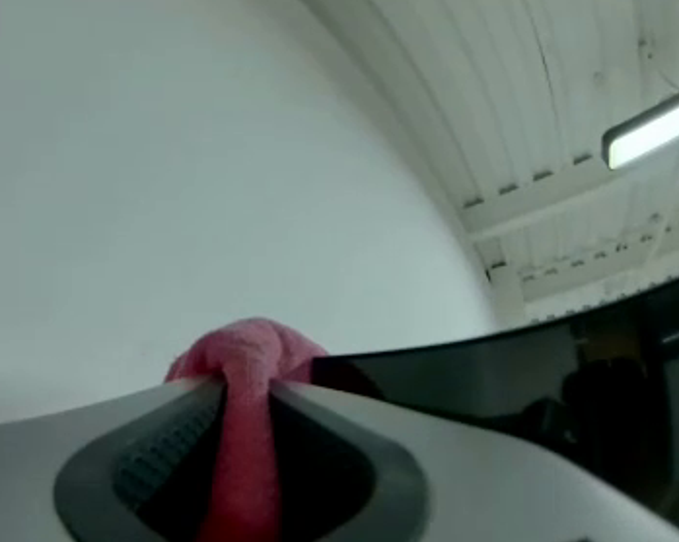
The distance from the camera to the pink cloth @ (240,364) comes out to 102 mm.
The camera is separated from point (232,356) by 104 mm.
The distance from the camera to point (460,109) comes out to 1282 mm.
